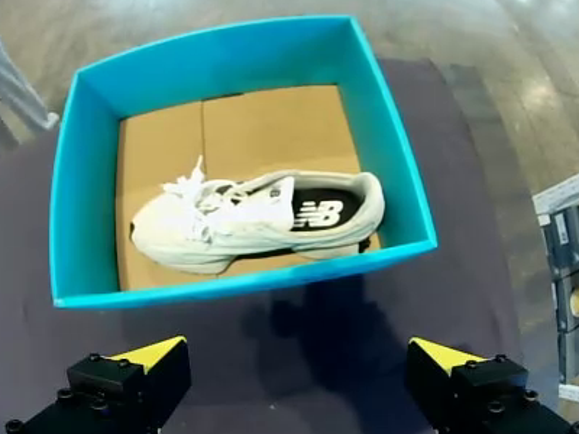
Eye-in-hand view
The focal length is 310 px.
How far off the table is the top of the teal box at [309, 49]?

13.8 centimetres

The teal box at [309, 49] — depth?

35.5 centimetres

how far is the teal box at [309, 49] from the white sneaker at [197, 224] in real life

27.0 centimetres

